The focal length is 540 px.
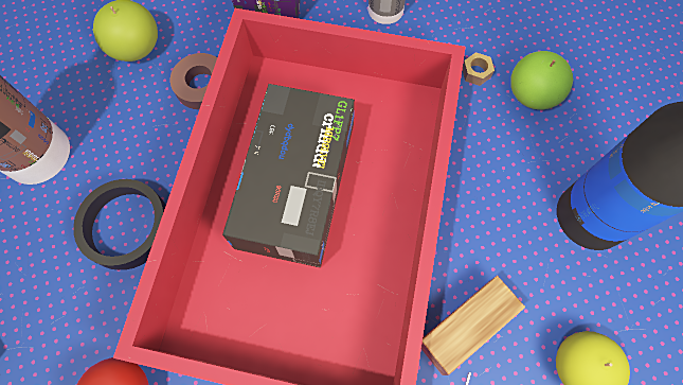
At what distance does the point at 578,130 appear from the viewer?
2.046 ft

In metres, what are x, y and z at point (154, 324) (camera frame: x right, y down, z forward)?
(-0.179, 0.125, 0.516)

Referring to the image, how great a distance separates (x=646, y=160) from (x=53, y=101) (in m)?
0.632

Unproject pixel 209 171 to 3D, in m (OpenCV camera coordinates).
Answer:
(-0.144, -0.023, 0.583)

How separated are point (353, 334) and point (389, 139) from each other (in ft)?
0.721

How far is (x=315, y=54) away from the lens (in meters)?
0.627

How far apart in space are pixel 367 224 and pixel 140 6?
14.52 inches

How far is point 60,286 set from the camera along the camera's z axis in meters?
0.568

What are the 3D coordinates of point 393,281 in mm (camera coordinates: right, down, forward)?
(54, 92, 565)

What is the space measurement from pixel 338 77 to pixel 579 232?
0.319 metres

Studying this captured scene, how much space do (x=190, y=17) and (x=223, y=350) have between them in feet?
1.359

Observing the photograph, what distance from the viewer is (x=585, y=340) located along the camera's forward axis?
50.1cm

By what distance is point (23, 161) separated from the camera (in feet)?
1.834

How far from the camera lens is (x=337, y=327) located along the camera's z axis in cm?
55.0

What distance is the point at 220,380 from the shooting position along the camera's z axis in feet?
1.530

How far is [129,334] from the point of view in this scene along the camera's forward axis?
0.479 meters

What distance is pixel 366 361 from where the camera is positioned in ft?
1.770
